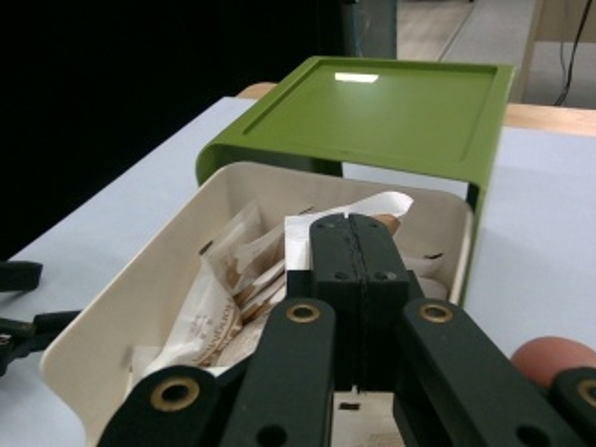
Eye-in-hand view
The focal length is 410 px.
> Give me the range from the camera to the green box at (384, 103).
around 22.5cm
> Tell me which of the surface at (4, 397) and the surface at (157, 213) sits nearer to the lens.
the surface at (4, 397)
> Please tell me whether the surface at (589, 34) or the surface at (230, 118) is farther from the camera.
the surface at (589, 34)
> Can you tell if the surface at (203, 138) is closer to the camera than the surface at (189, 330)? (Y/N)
N
